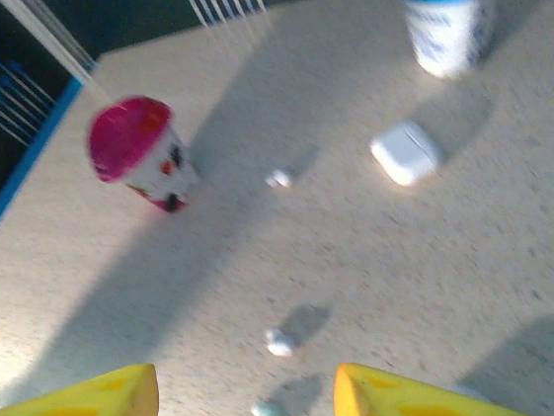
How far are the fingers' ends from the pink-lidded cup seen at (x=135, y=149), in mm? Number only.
314
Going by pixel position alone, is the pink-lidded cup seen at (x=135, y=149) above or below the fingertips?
above
